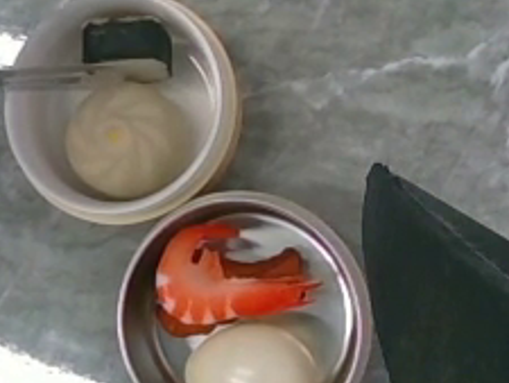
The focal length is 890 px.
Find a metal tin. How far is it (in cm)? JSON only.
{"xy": [335, 327], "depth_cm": 42.3}
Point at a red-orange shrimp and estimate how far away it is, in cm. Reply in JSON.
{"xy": [204, 288], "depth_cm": 41.0}
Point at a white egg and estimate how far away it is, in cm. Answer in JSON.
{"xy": [249, 377], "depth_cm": 40.0}
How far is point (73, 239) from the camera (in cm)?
48.0
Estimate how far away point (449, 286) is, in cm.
10.7
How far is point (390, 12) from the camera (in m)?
0.460
